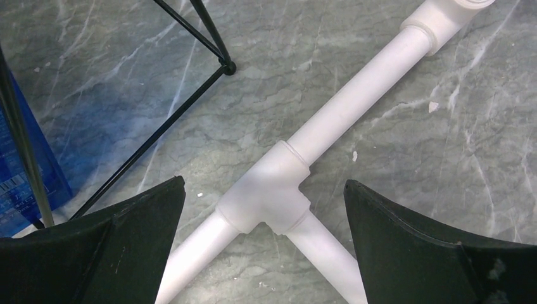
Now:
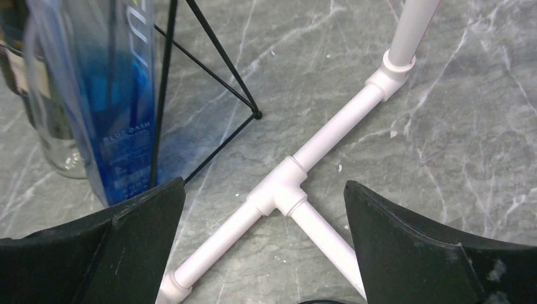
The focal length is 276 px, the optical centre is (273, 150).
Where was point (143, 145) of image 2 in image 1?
[2, 139]
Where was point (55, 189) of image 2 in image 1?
out of view
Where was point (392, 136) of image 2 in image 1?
[431, 110]
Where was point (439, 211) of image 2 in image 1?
[486, 218]
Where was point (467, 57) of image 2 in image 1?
out of view
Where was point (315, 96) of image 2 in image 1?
[319, 41]
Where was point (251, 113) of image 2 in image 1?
[217, 65]
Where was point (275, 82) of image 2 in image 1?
[255, 12]
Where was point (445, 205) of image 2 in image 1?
[494, 211]
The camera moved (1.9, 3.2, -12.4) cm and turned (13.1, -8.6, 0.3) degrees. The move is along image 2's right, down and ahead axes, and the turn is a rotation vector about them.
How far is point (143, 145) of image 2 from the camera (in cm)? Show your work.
Match in image 1: (2, 139)
Lens distortion: small
Without the rotation = (2, 139) rotated by (-13.1, 8.6, -0.3) degrees = (70, 202)
Shift in x = 70 - 143 = -73 px
Pixels from centre = 70 - 273 = -203 px
Depth = (focal length · move right - pixels from centre · move ahead) / shift = (276 · 1.9 - (-203) · (-12.4)) / (-73) = (524.4 - 2517.2) / (-73) = -1992.8 / (-73) = 27.3 cm
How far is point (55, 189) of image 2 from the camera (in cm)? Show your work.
Match in image 1: out of view, so can't triangulate
Depth by eye ≈ 39.7 cm
